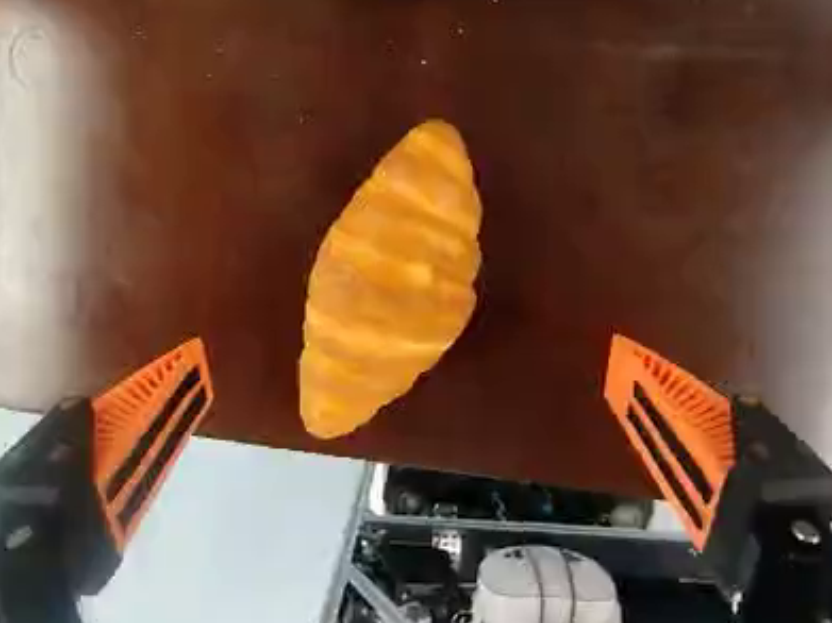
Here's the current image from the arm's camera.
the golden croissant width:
7cm.
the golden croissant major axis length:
12cm.
